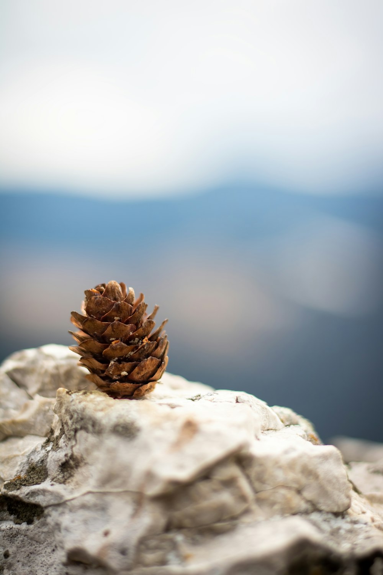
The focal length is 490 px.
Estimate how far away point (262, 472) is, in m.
0.118
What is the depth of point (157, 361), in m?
0.142
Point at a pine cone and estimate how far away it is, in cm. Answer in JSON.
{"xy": [120, 341], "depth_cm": 13.9}
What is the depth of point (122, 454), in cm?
12.0
